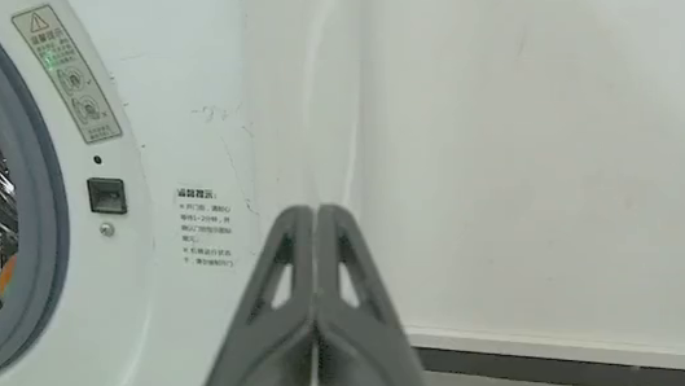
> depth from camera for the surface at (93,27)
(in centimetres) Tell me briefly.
31.5 centimetres or so.
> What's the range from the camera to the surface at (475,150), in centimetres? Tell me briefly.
The camera is 83.3 centimetres from the surface at (475,150).
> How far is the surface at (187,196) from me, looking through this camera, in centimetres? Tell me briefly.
34.1 centimetres from the camera.
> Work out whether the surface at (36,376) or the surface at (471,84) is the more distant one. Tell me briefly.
The surface at (471,84) is further.
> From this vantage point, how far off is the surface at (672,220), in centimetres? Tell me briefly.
Approximately 82.5 centimetres.
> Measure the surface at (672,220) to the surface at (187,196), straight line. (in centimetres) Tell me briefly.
Around 69.6 centimetres.
